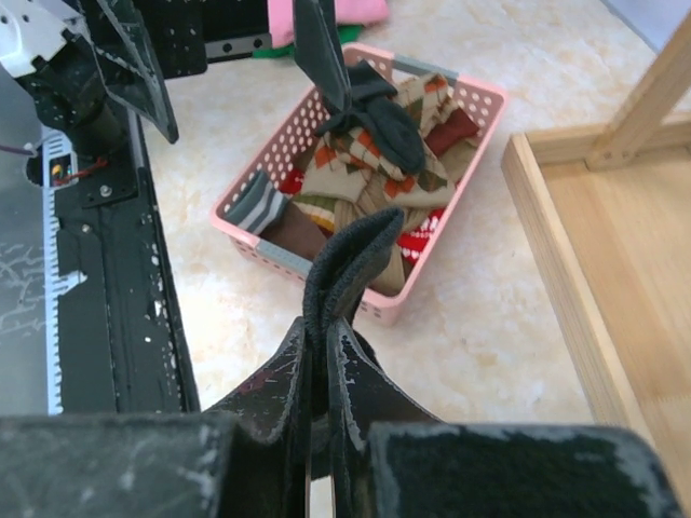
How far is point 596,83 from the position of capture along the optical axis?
632mm

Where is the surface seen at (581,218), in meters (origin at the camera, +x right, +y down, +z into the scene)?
(0.263, -0.045, 0.524)

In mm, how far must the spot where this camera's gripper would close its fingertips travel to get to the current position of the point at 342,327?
19

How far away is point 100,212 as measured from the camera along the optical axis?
1.832ft

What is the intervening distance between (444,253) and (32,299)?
0.46m

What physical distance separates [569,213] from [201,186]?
0.44 m

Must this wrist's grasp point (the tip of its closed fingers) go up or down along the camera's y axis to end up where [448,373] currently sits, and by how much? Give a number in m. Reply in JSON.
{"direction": "down", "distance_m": 0.090}

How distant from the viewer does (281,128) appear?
1.655 feet

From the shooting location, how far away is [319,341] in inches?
4.80

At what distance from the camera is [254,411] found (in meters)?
0.08

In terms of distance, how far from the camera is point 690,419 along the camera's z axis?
41.8cm

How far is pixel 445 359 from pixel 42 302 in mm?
436

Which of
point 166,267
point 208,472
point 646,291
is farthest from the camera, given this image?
point 166,267

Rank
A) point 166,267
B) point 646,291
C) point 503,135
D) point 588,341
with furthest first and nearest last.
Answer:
point 503,135 > point 166,267 > point 646,291 > point 588,341

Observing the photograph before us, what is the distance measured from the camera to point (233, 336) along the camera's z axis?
1.578ft

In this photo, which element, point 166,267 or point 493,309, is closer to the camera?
point 493,309

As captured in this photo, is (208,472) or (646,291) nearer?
(208,472)

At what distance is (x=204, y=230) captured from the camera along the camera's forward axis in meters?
0.55

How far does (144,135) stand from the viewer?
2.050 ft

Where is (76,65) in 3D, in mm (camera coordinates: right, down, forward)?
(-290, -208, 492)

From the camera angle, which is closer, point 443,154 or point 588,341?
point 588,341

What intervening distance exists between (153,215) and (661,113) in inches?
22.60

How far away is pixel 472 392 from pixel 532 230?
186 millimetres

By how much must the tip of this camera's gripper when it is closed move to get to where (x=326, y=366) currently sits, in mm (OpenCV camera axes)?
(3, 3, -41)

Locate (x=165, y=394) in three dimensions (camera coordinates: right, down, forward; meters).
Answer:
(-0.176, 0.133, 0.451)

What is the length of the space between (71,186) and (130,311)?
20.4 centimetres

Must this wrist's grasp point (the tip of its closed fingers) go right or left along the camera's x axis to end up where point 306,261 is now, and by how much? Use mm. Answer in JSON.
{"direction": "left", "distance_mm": 29}
